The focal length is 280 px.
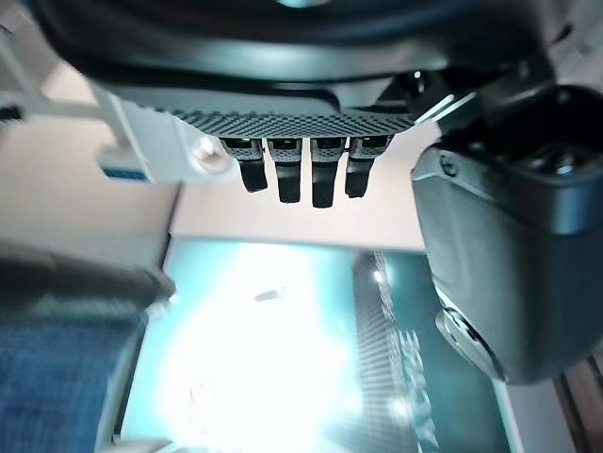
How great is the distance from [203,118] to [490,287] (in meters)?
0.088

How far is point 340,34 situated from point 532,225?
0.175 ft

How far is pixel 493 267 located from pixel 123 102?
2.054 ft

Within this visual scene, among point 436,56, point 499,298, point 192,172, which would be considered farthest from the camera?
point 192,172

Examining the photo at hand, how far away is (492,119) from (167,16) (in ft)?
0.225

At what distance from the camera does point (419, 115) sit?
6.8cm

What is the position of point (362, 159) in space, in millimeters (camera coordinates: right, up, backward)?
(24, 39, -143)

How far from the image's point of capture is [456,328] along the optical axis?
10.7 centimetres

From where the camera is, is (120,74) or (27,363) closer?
(120,74)

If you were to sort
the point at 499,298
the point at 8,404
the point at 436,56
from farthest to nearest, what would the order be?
1. the point at 8,404
2. the point at 499,298
3. the point at 436,56

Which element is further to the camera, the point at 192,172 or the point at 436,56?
the point at 192,172

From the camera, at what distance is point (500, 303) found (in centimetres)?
7.9

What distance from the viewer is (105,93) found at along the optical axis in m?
0.515

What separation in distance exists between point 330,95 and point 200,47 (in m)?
0.026

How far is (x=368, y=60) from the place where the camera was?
0.165ft

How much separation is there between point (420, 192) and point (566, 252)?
40 millimetres

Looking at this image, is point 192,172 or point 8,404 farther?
point 192,172

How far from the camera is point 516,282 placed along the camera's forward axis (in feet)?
0.232

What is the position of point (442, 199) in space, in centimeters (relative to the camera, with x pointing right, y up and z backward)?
(3.6, 1.1, -8.1)

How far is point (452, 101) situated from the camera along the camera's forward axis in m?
0.061

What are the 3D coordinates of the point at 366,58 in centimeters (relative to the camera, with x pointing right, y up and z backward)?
(0.9, 3.1, -5.0)

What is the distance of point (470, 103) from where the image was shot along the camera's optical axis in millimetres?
65

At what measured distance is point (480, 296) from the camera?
0.279 feet
